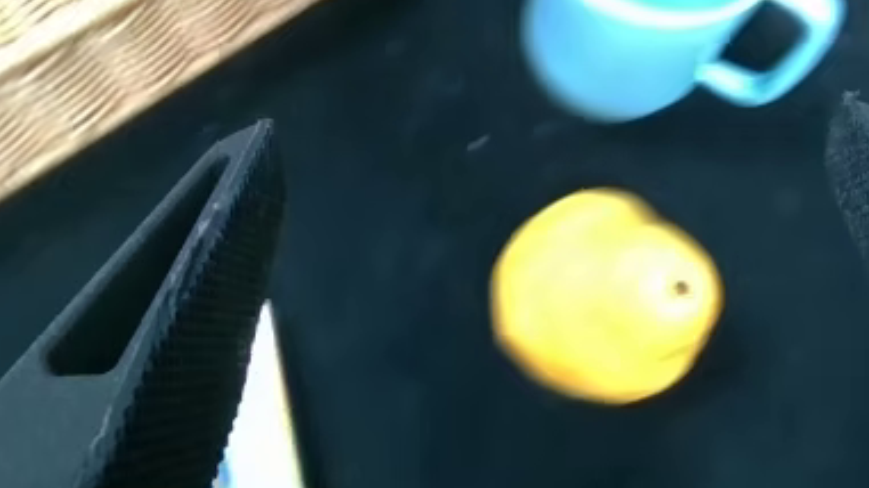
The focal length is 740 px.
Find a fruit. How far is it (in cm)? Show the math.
Position in the image: (607, 299)
Opposite edges: (513, 234), (690, 367)
Size in pixels = sqrt((690 - 513)**2 + (367 - 234)**2) = 221 px
Actual size ~ 7.1 cm
Depth = focal length * actual size / size in pixels = 740 * 7.1 / 221 = 23.8 cm
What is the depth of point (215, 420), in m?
0.09
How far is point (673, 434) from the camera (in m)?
0.27
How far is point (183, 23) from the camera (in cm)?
27.4
